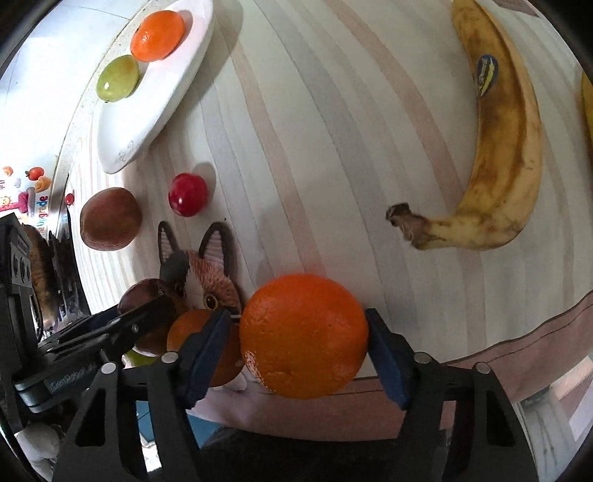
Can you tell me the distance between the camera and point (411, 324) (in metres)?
0.120

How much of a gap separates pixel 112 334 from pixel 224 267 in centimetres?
9.0

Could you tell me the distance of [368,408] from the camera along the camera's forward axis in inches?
5.46

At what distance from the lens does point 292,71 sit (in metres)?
0.117

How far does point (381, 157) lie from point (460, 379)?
11.3 cm

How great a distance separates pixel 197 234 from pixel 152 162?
0.323ft

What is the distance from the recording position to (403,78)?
0.306ft

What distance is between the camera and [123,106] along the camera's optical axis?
0.178 metres

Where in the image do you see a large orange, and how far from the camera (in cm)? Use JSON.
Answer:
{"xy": [302, 333], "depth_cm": 9.2}

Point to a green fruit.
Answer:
[118, 79]

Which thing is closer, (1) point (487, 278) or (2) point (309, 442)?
(1) point (487, 278)

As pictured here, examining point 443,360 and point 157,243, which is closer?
point 443,360

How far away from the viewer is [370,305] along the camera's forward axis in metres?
0.128

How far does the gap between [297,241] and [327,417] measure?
0.491ft

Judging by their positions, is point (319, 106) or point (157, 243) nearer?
point (319, 106)

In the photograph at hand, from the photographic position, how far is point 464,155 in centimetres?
9.1

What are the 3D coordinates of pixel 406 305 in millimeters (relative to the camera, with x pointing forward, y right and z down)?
(120, 65, 31)

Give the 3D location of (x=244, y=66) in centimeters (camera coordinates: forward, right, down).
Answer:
(12.7, -3.8, -13.9)

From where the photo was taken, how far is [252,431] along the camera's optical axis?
200mm
